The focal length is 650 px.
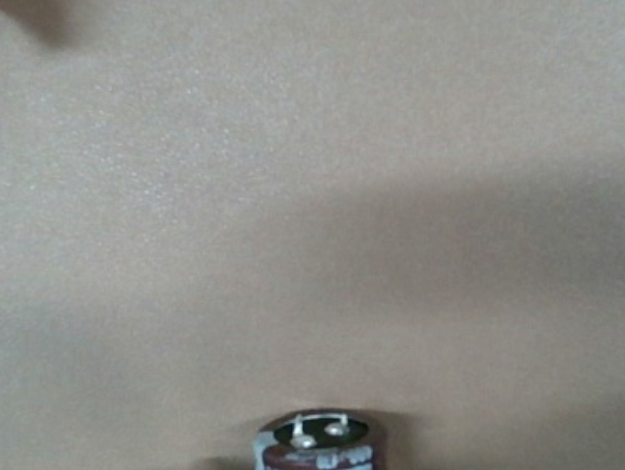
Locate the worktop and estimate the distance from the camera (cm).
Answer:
[490,127], 14.9 cm

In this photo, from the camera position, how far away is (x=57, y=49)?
0.16 meters

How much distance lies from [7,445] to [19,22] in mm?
105

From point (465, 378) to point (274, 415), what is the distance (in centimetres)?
4.8

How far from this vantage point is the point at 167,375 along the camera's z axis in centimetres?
16.3

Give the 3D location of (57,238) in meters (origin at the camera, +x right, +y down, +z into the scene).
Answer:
(-0.062, 0.001, 0.164)

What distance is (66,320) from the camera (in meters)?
0.17

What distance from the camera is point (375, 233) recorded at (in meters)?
0.15

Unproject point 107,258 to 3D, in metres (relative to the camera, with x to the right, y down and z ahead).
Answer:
(-0.050, 0.006, 0.163)

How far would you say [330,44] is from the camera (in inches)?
6.01

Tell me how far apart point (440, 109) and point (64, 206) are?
0.306 feet

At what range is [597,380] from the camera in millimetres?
150

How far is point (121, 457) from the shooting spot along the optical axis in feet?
0.55

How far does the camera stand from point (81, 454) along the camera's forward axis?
167 millimetres
